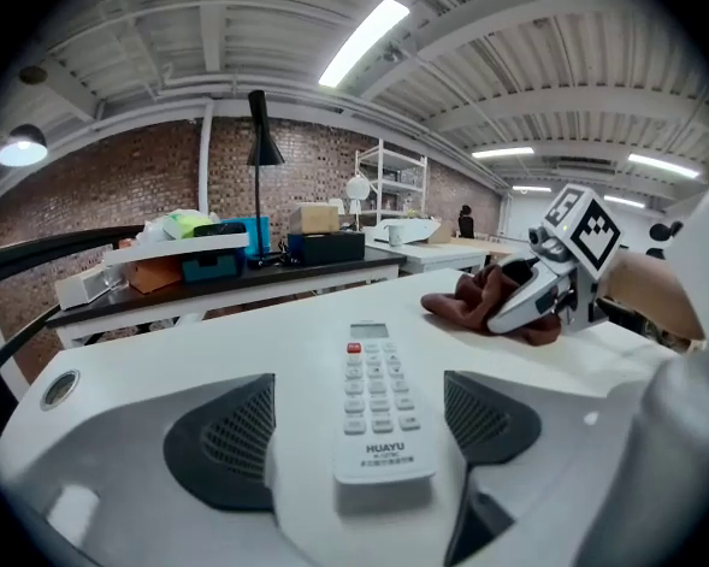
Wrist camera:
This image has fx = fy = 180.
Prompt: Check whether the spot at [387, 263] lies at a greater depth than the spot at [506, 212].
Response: no

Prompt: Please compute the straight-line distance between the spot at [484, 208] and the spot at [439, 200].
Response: around 257 cm

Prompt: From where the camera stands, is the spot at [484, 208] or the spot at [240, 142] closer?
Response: the spot at [240, 142]

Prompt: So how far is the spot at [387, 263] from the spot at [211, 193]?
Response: around 247 cm

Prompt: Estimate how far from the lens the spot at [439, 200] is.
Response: around 380 cm

